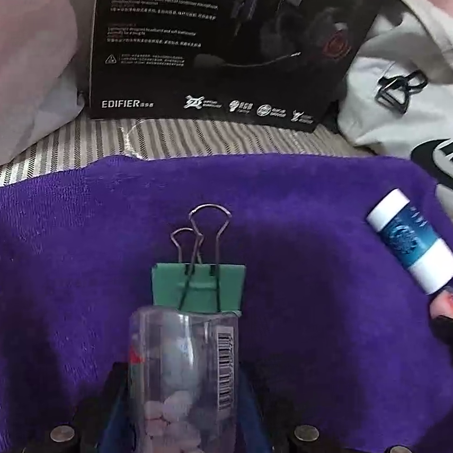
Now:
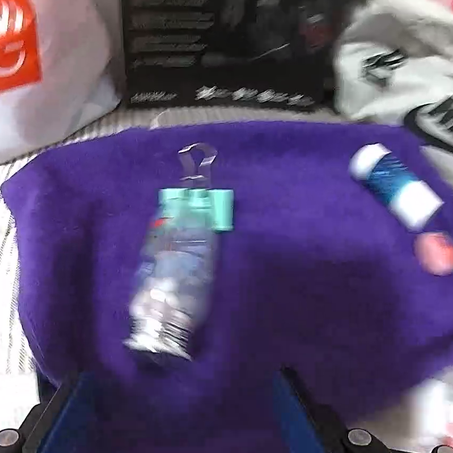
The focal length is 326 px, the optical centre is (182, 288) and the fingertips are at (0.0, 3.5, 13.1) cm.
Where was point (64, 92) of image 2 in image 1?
[11, 99]
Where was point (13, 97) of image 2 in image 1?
out of view
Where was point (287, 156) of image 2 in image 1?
[294, 196]
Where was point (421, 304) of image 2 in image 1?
[430, 378]
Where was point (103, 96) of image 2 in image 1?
[62, 102]
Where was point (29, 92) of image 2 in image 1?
out of view
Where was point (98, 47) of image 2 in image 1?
[61, 39]
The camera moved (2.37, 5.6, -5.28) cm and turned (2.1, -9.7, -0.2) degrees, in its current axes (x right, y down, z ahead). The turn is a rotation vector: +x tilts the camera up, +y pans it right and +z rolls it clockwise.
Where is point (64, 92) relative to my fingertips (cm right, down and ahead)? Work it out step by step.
Match in image 1: (11, 99)
Lens distortion: too large to triangulate
Depth: about 21.3 cm
Right of the camera: about -9.5 cm
Down from the camera: about -15.7 cm
Offset = (right, down, depth) - fingertips = (-9.5, -15.7, 21.3) - (0.0, 3.5, 13.1) = (-9.5, -19.2, 8.2) cm
Between the fingers? no
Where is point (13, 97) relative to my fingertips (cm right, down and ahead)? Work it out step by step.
Match in image 1: out of view, so can't triangulate
Depth: about 18.0 cm
Right of the camera: about -12.1 cm
Down from the camera: about -13.6 cm
Offset = (right, down, depth) - fingertips = (-12.1, -13.6, 18.0) - (0.0, 3.5, 13.1) = (-12.1, -17.1, 4.9) cm
Between the fingers? no
